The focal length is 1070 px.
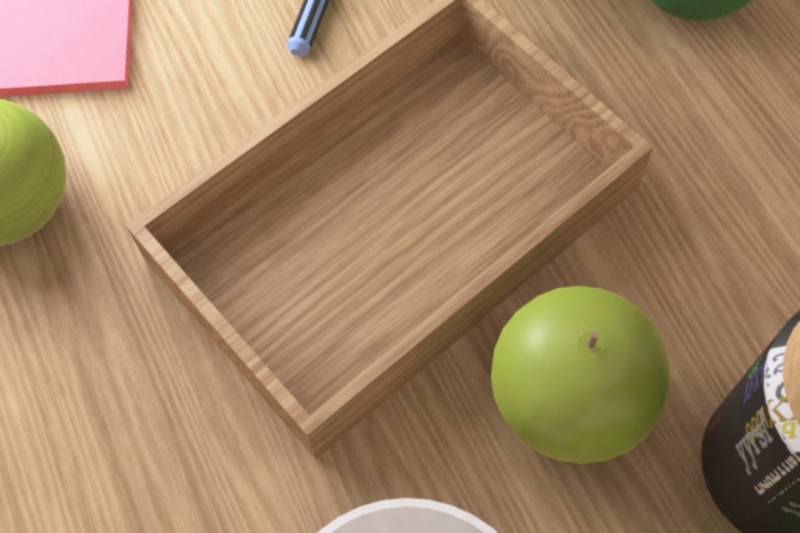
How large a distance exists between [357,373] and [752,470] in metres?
0.156

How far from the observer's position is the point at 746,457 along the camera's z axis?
356 millimetres

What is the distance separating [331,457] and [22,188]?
0.531 feet

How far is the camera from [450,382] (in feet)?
1.409

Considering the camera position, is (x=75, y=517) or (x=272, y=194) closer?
(x=75, y=517)

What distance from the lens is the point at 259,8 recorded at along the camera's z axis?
51.2cm

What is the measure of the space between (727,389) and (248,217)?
8.30 inches

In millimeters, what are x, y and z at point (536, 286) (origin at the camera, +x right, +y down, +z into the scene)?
(57, 8, 447)

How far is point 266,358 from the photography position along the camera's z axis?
432 millimetres

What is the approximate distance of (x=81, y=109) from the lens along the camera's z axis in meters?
0.489

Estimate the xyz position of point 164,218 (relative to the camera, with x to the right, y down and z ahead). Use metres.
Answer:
(-0.095, -0.019, 0.432)

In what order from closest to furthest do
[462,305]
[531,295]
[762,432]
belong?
[762,432]
[462,305]
[531,295]

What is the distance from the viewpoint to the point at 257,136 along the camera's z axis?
0.442 m

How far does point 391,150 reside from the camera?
0.473m

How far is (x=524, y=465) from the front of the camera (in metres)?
0.414

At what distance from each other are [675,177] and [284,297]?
0.178m

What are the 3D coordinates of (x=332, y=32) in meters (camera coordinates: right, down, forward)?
(-0.032, -0.111, 0.505)

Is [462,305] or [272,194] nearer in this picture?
[462,305]

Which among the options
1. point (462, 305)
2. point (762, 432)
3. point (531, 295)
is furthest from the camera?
point (531, 295)

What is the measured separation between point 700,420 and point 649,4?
0.672 ft

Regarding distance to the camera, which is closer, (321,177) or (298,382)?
(298,382)

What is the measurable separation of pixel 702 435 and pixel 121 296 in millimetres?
244

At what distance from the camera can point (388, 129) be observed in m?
0.477
